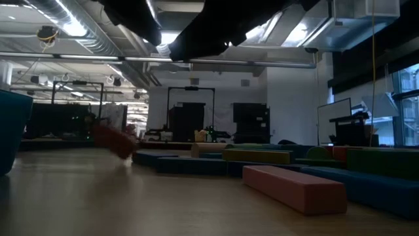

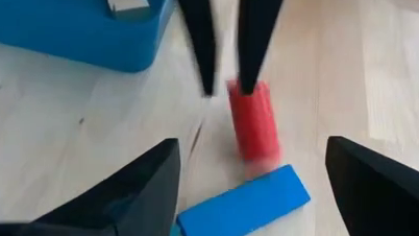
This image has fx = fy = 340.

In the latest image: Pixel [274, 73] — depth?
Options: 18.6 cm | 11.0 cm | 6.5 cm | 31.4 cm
31.4 cm

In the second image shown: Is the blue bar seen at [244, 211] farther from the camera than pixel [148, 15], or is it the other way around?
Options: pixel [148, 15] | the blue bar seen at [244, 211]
pixel [148, 15]

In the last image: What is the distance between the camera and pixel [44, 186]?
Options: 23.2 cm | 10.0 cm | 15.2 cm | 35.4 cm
23.2 cm

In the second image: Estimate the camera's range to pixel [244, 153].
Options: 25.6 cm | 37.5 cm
25.6 cm

